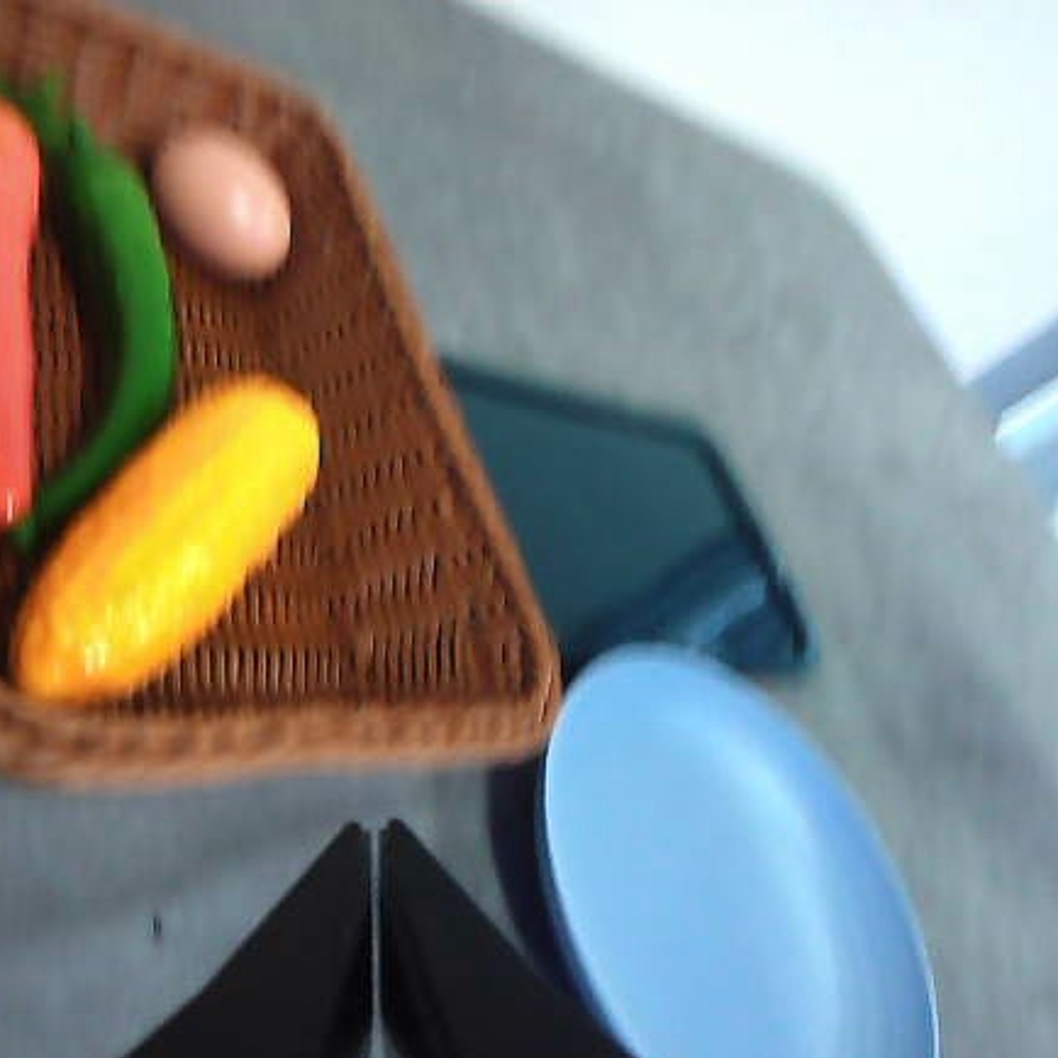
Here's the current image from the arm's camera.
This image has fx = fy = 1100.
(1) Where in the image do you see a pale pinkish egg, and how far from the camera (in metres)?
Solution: (220, 203), 0.414 m
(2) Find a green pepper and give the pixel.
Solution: (123, 308)
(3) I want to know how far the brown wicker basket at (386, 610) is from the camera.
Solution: approx. 0.372 m
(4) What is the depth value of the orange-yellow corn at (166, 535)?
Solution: approx. 0.293 m
